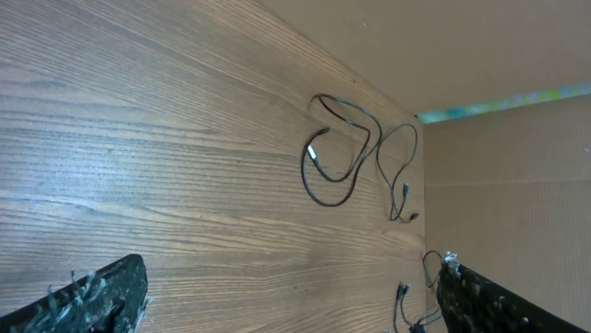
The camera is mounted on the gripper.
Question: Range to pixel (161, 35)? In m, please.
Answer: Roughly 0.401 m.

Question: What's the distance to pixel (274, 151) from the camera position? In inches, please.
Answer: Pixel (274, 151) sits about 20.7 in away.

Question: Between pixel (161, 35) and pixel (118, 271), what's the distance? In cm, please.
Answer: Best guess: 40.3 cm.

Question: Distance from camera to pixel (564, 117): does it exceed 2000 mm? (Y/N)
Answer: N

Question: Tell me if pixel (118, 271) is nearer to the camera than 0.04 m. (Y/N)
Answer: N

